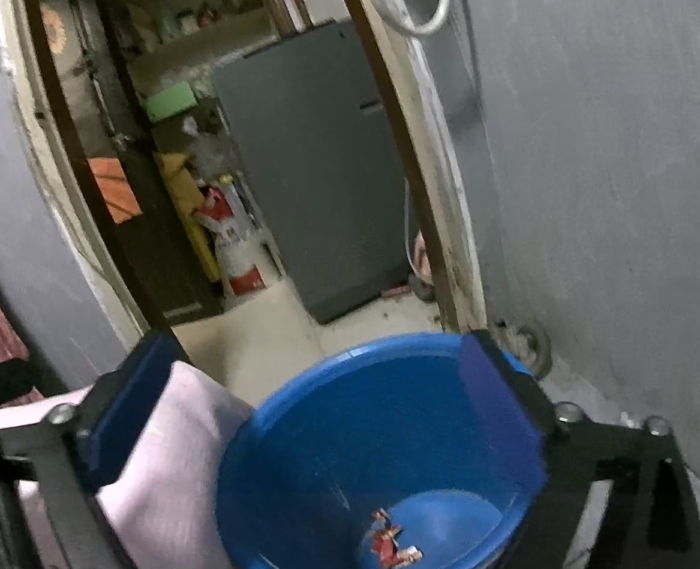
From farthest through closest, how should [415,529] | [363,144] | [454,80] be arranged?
1. [363,144]
2. [454,80]
3. [415,529]

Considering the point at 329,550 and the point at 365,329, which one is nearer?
the point at 329,550

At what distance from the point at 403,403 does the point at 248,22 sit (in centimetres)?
190.7

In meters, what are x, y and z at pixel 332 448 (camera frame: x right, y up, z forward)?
(-0.016, -0.190, 0.397)

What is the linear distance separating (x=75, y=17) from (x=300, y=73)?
1.076 meters

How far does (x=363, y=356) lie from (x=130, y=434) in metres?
0.306

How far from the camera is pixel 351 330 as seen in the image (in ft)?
3.747

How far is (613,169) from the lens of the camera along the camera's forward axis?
420 millimetres

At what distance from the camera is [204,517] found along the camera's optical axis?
0.182 metres

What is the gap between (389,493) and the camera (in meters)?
0.446

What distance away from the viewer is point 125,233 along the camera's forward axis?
128.8cm

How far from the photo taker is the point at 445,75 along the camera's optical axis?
617mm

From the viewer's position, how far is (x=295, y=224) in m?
1.030

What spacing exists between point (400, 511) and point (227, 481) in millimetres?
293

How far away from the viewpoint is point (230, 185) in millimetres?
1512

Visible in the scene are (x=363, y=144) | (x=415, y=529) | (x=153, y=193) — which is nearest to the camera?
(x=415, y=529)

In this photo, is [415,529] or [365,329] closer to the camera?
[415,529]

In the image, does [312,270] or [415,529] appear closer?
[415,529]

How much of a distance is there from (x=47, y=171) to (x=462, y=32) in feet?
2.761

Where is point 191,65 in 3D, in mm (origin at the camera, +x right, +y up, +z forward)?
(-790, 1091, 1495)

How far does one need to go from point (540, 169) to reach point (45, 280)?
973 millimetres

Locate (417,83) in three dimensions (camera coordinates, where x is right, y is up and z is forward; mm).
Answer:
(137, 376, 622)

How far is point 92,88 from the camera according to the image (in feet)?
3.376
